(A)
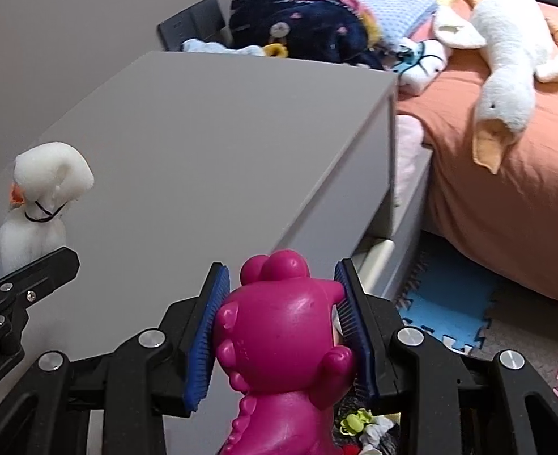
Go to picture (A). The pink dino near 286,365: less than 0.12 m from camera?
yes
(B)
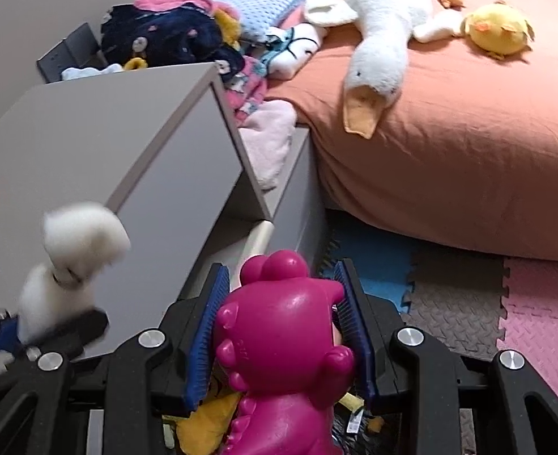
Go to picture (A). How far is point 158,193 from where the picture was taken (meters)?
As far as I can tell, point 158,193 is 0.31 m from the camera.
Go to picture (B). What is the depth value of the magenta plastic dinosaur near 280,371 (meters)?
The range from the camera to the magenta plastic dinosaur near 280,371 is 0.08 m.
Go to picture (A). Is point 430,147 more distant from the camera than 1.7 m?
no
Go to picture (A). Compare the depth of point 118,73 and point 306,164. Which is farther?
Comparing point 306,164 and point 118,73, the more distant object is point 118,73.
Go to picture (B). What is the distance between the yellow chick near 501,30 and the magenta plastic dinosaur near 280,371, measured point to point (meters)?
The actual distance between the yellow chick near 501,30 and the magenta plastic dinosaur near 280,371 is close to 1.00 m.
